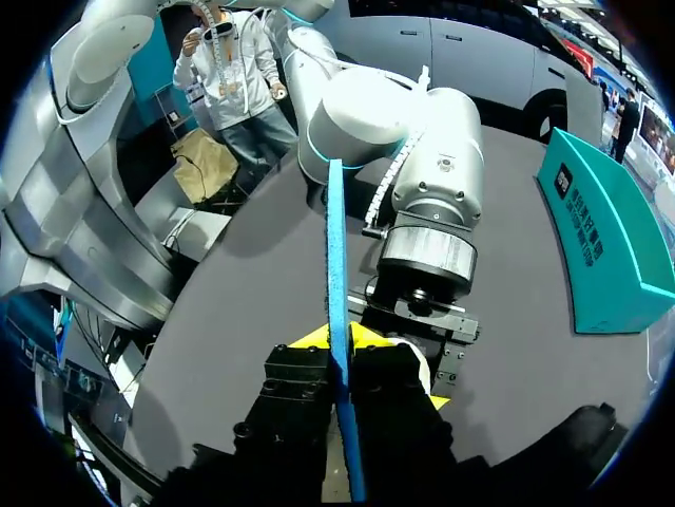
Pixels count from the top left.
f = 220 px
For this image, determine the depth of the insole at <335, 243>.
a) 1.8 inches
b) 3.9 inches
b) 3.9 inches
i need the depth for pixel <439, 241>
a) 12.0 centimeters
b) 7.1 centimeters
a) 12.0 centimeters
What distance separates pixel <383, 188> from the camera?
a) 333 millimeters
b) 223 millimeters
b) 223 millimeters
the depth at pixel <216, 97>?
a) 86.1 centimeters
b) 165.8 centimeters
a) 86.1 centimeters
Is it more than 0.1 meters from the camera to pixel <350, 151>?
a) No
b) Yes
b) Yes
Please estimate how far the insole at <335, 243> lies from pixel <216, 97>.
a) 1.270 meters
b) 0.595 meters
a) 1.270 meters
